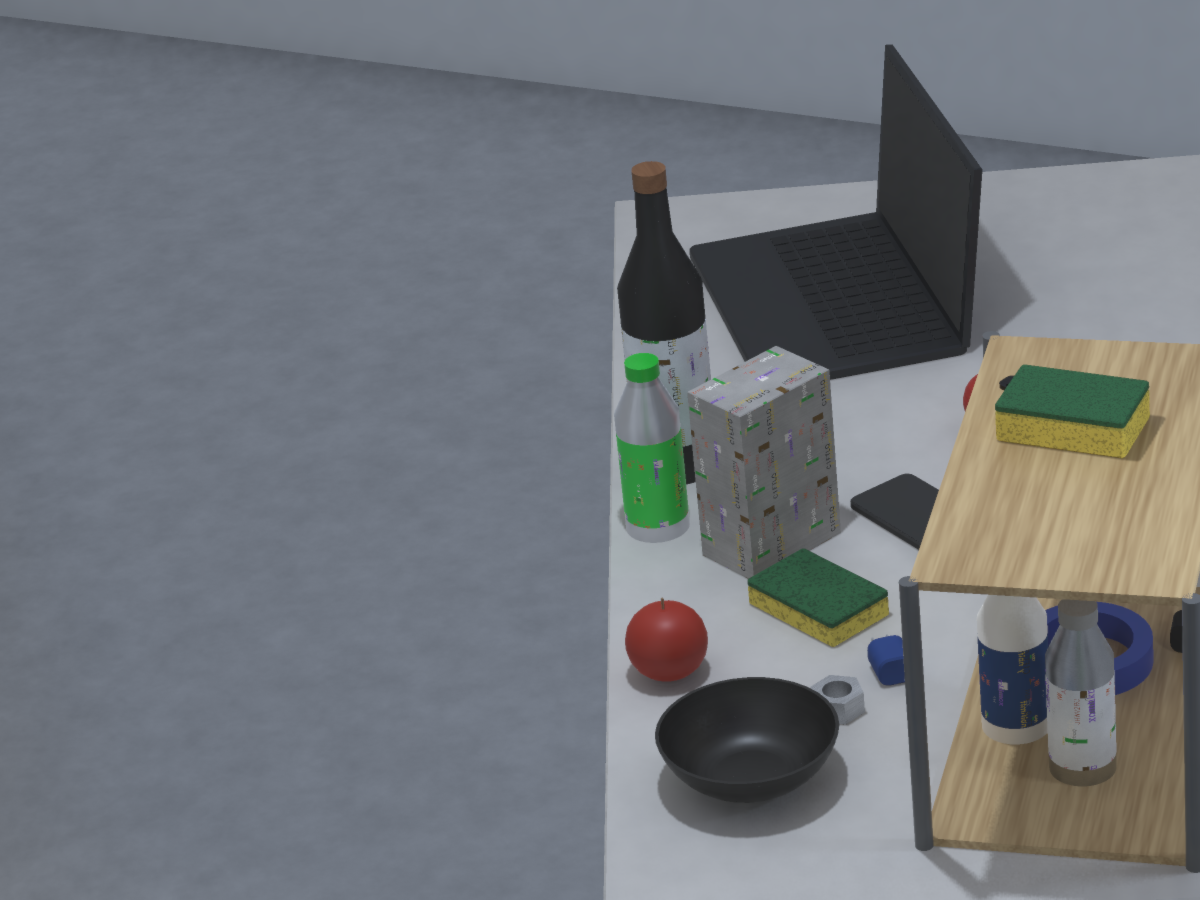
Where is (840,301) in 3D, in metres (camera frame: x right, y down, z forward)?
(0.234, -0.145, 3.493)

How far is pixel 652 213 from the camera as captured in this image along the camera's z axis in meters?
3.134

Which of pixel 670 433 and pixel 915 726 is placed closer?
pixel 915 726

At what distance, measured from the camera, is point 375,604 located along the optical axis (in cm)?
489.5

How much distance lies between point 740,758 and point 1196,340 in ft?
2.534

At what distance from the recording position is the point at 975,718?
2878 millimetres

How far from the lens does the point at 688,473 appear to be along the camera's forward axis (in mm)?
3243

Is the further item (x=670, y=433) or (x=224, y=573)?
(x=224, y=573)

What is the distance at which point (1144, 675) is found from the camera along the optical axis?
290.0cm

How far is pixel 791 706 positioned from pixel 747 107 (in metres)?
3.363

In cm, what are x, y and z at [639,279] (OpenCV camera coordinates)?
(3.5, -15.0, 315.6)

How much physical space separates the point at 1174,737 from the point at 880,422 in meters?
0.577

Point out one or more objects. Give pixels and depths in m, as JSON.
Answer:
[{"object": "plug", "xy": [887, 659], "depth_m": 2.929}, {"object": "box", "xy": [764, 461], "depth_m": 3.052}]

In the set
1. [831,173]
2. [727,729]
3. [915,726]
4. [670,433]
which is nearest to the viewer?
[915,726]

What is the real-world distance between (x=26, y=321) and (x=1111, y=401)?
3234mm

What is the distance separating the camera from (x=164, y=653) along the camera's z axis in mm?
4838

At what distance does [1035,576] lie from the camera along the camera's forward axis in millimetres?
2621

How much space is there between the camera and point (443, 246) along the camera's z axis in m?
5.805
